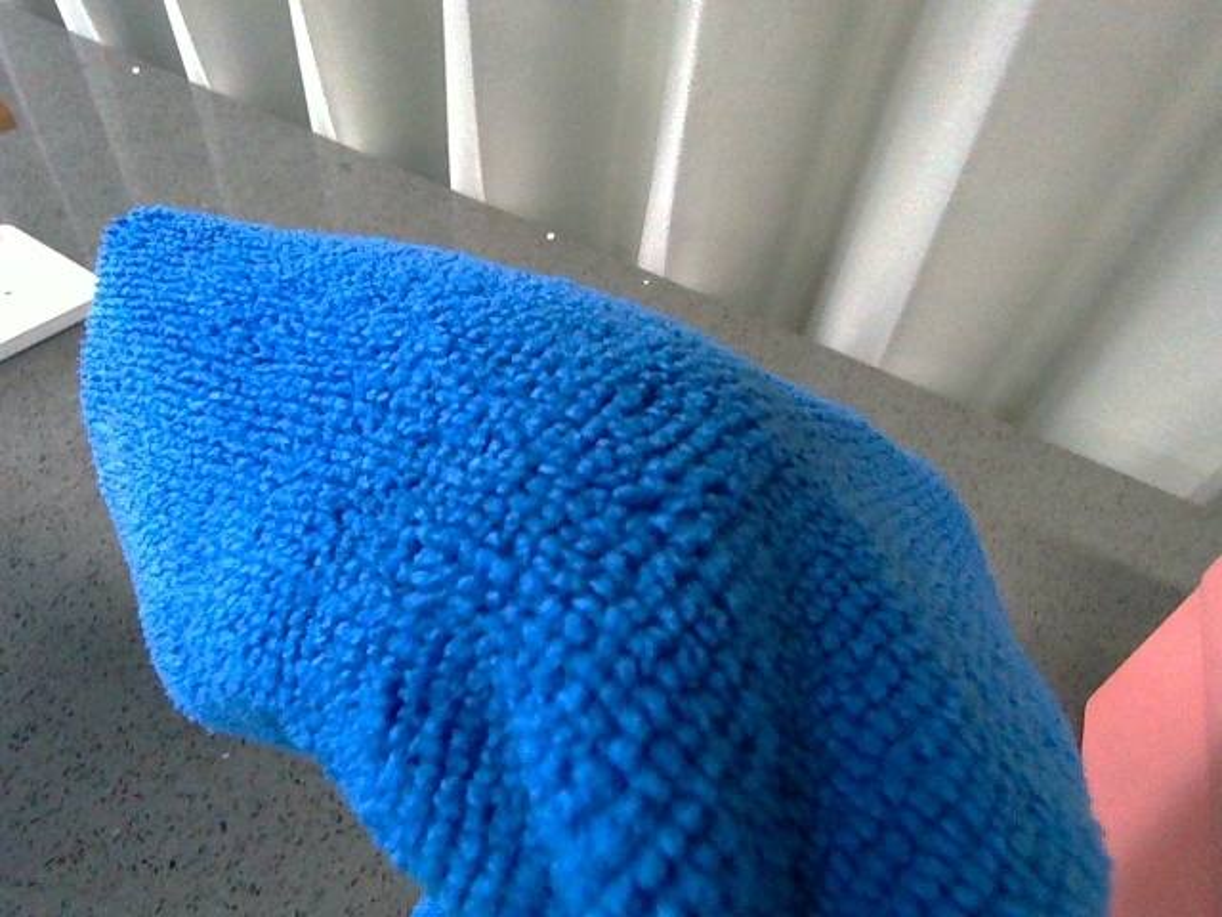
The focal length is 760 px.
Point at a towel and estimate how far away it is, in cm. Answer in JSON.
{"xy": [573, 612], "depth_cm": 6.2}
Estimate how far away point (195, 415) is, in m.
0.087
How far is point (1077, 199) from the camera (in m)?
0.398
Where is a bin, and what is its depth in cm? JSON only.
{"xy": [1165, 784], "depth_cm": 24.6}
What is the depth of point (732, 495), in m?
0.069
